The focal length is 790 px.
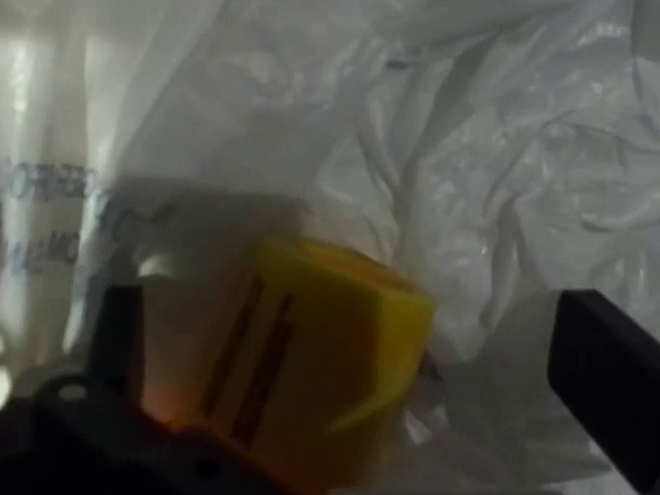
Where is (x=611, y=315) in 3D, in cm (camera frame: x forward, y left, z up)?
(15.4, -5.0, -1.2)

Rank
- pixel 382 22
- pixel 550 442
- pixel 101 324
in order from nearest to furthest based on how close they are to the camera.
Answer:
pixel 101 324, pixel 382 22, pixel 550 442

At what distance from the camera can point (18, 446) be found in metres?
0.11

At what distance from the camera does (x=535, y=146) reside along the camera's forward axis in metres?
0.17

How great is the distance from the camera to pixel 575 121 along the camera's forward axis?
17.2 cm

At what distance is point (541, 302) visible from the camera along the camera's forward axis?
0.578 feet

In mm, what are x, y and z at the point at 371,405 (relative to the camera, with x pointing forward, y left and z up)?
(144, -7, -28)

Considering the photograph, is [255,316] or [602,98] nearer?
[255,316]

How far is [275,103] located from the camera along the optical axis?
6.04 inches

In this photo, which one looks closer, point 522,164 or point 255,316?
point 255,316

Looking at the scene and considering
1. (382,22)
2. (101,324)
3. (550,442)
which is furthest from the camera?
(550,442)

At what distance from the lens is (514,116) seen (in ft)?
0.56

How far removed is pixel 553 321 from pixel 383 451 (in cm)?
4.8

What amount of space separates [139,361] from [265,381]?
2.4 centimetres

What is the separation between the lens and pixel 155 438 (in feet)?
0.32

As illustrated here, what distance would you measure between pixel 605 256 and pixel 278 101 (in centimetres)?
7.7

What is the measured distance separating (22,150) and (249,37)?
1.95 inches

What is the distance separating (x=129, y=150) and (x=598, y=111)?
97 mm

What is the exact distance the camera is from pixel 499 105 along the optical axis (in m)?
0.17

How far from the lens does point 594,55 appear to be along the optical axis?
0.17 meters

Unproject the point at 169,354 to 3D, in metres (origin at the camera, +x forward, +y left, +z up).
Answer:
(0.149, 0.031, -0.021)
